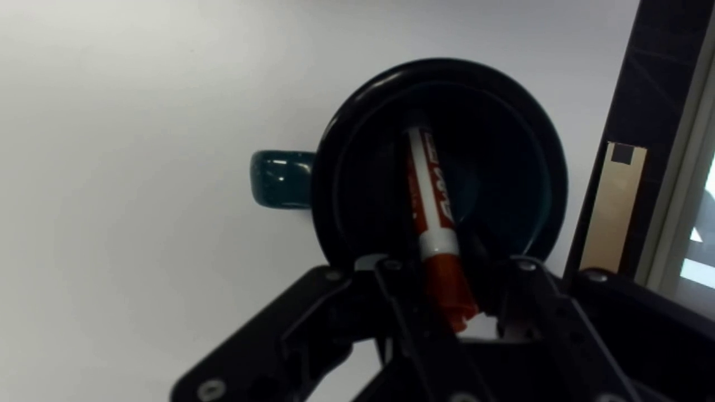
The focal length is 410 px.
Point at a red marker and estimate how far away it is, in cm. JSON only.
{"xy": [448, 286], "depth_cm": 14.9}
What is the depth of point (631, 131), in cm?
105.2
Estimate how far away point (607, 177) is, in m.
1.069
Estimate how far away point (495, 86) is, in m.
0.156
